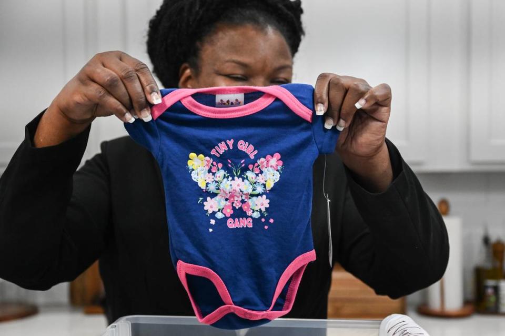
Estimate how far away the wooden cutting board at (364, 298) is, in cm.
236.7
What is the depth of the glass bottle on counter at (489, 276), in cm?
256.6
